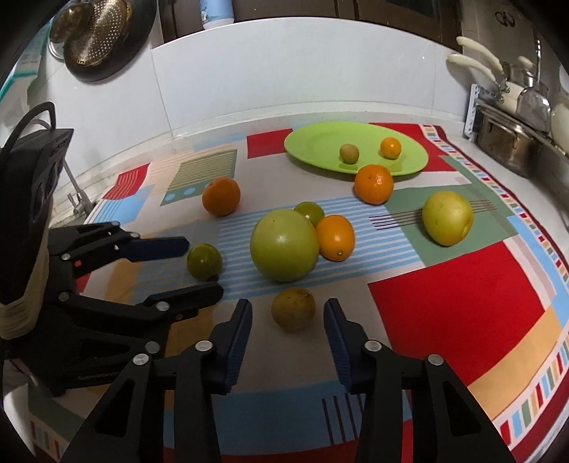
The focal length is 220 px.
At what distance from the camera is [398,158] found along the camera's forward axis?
10.72 inches

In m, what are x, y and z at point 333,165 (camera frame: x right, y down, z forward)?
(0.056, -0.097, 0.254)

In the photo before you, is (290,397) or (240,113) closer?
(290,397)

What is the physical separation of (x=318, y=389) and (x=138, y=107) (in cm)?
49.8

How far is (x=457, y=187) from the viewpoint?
22.8 centimetres

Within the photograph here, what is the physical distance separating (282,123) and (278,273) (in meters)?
0.332

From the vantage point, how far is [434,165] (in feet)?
0.889

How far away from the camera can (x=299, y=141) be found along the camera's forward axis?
31.4 cm

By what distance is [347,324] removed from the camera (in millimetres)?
90

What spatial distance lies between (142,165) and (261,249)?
0.399 metres

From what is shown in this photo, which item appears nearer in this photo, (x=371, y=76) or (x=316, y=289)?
(x=316, y=289)

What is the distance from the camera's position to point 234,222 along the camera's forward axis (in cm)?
21.1

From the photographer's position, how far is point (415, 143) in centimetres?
28.7

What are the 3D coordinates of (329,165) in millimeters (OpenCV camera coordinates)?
(50, -96, 248)

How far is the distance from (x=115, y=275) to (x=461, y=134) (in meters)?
0.765

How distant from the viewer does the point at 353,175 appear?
0.837ft

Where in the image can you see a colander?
(96, 31)

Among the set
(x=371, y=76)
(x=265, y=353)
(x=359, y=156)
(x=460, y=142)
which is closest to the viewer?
(x=265, y=353)

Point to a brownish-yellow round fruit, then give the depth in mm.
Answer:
[293,308], 118 mm
